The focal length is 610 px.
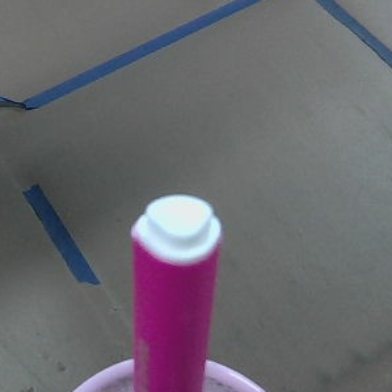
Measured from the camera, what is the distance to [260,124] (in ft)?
1.244

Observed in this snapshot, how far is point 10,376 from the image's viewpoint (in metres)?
0.288

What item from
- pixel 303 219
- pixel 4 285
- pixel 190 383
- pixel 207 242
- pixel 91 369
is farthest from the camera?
pixel 303 219

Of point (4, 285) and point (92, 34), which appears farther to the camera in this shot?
point (92, 34)

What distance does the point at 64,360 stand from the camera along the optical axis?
294 millimetres

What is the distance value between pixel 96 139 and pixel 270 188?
108 mm

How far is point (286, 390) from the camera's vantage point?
0.963 ft

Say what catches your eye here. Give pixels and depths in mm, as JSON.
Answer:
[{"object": "pink pen", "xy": [172, 358], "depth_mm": 115}]

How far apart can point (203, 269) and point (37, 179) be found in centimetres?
26.7

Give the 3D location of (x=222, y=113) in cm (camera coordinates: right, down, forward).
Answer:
(1.6, -5.1, 38.3)

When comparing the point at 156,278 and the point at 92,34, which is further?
the point at 92,34

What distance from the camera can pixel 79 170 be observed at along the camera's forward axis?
0.355m

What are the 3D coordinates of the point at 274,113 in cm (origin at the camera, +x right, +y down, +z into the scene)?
(4.7, -5.0, 38.4)

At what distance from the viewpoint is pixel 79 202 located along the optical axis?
1.129ft

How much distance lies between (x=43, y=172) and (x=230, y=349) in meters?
0.149

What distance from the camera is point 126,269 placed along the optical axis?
0.323 metres

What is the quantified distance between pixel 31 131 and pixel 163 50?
10.5 cm

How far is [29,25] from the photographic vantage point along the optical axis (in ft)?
1.369
